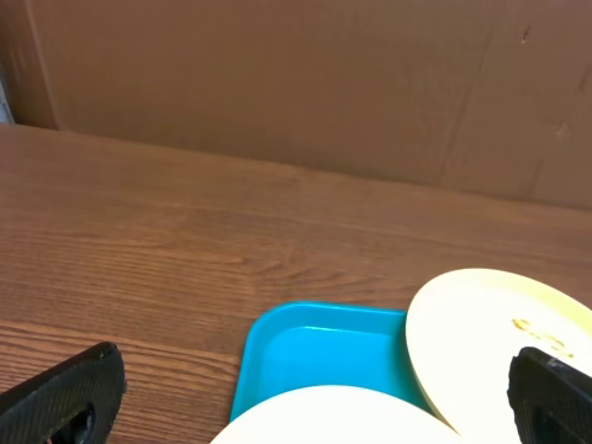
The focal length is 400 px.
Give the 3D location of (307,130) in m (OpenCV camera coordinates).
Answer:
(0.018, -0.136, 0.592)

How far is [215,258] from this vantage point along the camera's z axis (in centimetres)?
39.8

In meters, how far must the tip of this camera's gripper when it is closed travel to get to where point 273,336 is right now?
0.23

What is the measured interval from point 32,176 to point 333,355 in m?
0.43

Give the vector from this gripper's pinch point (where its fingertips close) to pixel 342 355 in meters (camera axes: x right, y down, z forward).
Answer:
(0.032, 0.069, 0.212)

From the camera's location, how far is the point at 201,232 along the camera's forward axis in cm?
43.3

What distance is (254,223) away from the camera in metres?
0.46

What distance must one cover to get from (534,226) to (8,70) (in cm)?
79.9

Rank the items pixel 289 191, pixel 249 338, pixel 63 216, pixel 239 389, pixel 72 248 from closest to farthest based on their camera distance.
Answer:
pixel 239 389, pixel 249 338, pixel 72 248, pixel 63 216, pixel 289 191

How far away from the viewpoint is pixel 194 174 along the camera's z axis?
553 millimetres

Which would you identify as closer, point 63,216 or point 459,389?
point 459,389

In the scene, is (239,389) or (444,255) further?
(444,255)

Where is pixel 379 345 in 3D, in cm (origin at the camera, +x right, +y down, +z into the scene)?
(6.7, 9.9, 31.8)

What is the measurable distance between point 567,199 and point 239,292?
1.734 feet

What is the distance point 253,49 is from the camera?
0.55 meters

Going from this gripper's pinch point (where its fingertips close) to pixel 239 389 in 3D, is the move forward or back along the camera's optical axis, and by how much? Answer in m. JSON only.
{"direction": "forward", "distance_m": 0.164}

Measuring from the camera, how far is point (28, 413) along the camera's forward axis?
68 millimetres

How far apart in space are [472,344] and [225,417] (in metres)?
0.19

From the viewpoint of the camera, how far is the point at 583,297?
40.0 cm

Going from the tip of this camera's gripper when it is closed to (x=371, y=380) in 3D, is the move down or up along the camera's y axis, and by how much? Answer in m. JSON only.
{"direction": "down", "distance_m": 0.082}

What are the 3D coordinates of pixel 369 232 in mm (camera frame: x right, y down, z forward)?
(87, 12, 469)

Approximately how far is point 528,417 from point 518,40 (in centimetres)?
53.5

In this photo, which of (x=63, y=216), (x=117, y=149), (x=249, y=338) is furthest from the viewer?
(x=117, y=149)

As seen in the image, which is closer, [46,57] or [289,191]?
[289,191]

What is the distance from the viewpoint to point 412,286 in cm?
38.9

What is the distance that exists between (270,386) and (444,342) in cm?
13.4

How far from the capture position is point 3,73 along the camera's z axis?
0.63 m
